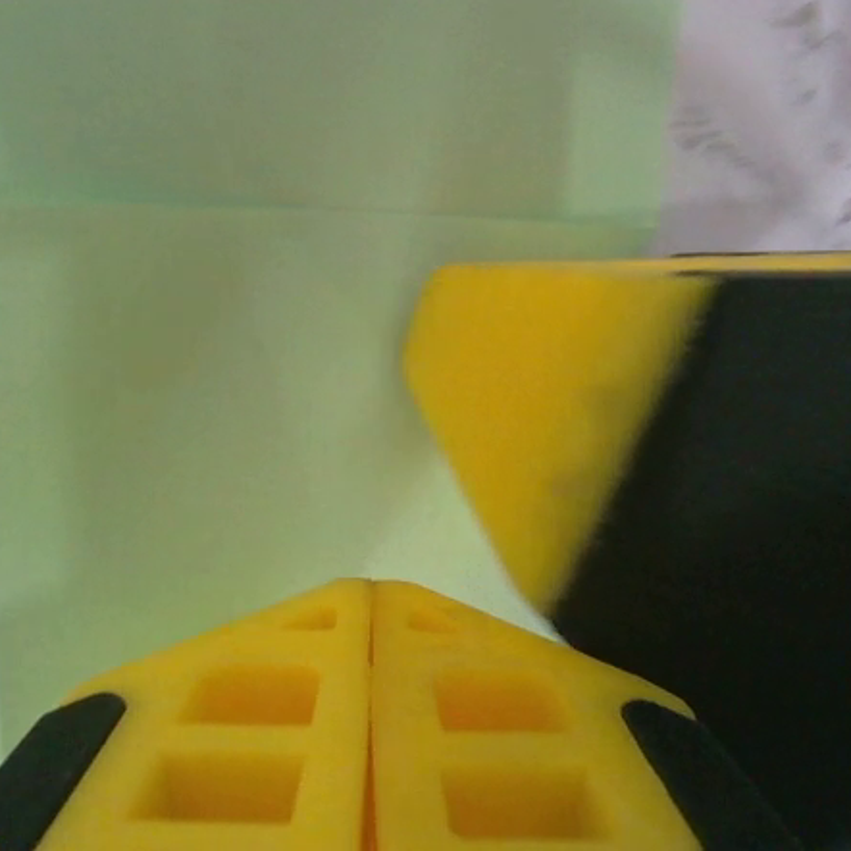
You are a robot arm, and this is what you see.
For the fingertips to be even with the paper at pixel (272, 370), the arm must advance 1.0 cm.
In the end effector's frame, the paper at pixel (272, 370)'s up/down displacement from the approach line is 3.0 cm up.
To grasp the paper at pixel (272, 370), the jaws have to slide left.
